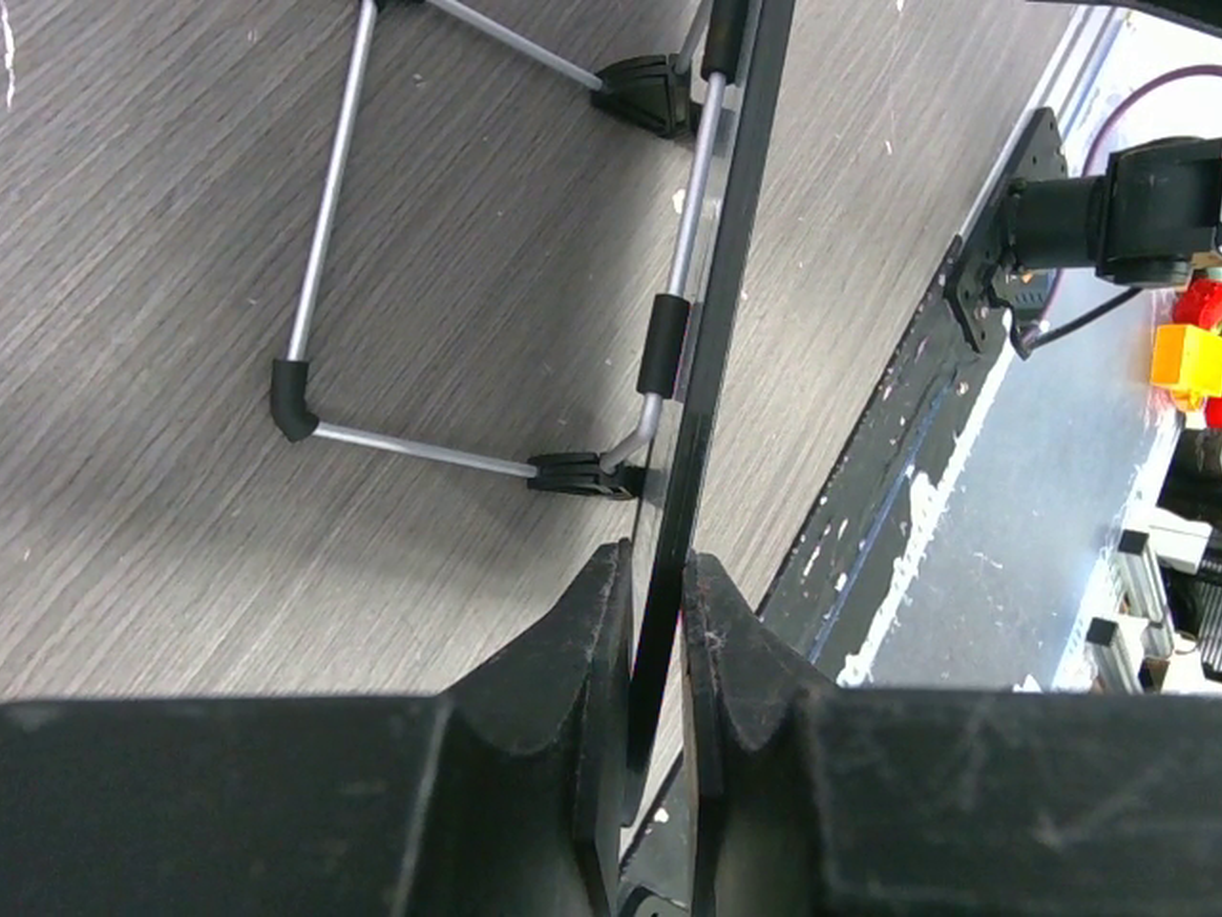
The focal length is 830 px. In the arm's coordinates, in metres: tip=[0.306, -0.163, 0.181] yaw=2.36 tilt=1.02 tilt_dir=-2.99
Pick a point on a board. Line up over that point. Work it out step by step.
Board: at (711, 316)
Going straight down, the gripper lands at: (300, 474)
Offset right in the image ≈ 0.012 m
Offset up in the image ≈ 0.045 m
Image right, in the arm's axes = (cos(yaw), sin(yaw)) = (cos(2.36), sin(2.36)) = (-0.710, 0.704)
Image up, in the arm's axes = (-sin(yaw), cos(yaw)) = (-0.704, -0.710)
Move = offset right × image right + offset up × image up = 0.012 × (-0.710, 0.704) + 0.045 × (-0.704, -0.710) = (-0.040, -0.024) m
Target = tip + move = (0.306, -0.163) + (-0.040, -0.024) = (0.266, -0.187) m
Distance to move = √((-0.040)² + (-0.024)²) = 0.047 m
Already lined up (within 0.02 m)? 0.047 ≥ 0.02, so no
